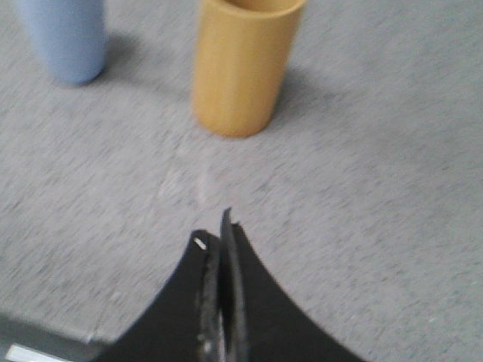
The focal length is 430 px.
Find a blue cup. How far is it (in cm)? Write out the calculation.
Position in the image: (63, 20)
Endpoints: (19, 15), (103, 14)
Size in pixels = sqrt((103 - 19)**2 + (15 - 14)**2) = 84 px
Real size ~ 6.9 cm
Depth = focal length * real size / size in pixels = 430 * 6.9 / 84 = 35.3 cm
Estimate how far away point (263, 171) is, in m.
0.375
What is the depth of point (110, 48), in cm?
46.7
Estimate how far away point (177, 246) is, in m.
0.326
